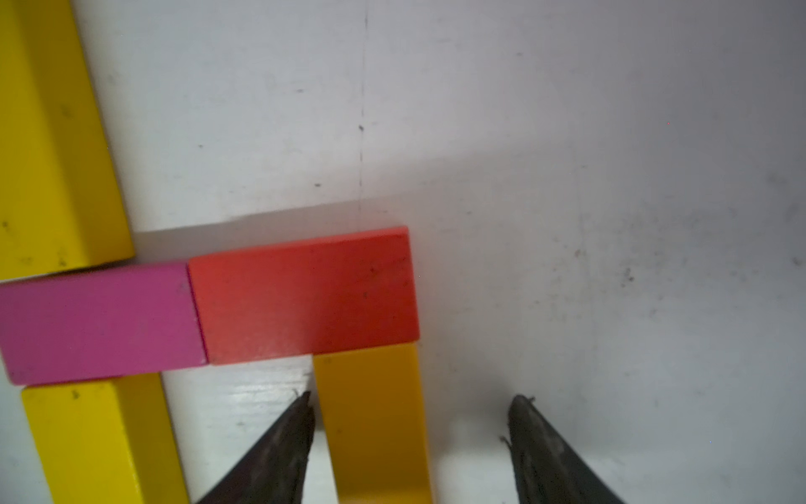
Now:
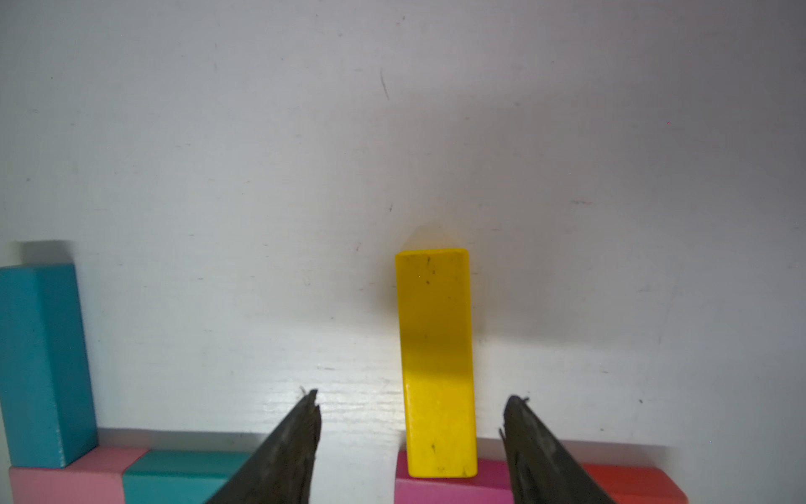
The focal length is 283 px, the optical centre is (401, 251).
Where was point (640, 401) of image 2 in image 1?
[372, 131]
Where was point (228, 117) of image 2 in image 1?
out of view
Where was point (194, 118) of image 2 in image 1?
out of view
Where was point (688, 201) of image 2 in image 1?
out of view
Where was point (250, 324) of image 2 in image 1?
out of view
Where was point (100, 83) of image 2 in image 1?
out of view
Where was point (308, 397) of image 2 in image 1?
on the gripper
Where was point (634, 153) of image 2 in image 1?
out of view
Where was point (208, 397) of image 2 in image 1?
out of view
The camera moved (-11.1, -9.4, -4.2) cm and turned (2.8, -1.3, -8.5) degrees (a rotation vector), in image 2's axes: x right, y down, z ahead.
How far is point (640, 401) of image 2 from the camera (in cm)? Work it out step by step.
Same point in image 1: (372, 131)
Lens distortion: small, but non-square pixels can throw off triangulation
Depth by eye ≈ 12.9 cm
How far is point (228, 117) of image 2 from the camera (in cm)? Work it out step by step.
Same point in image 1: out of view, so can't triangulate
Depth by eye ≈ 12.7 cm
